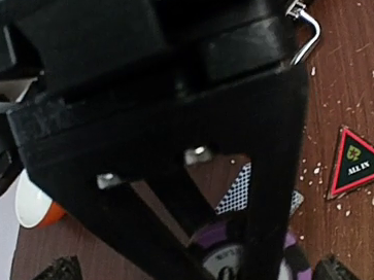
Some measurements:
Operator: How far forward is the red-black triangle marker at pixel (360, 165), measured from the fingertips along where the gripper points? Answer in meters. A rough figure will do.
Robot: 0.16 meters
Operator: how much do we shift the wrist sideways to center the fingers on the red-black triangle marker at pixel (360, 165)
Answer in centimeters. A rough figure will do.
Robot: right 14 centimeters
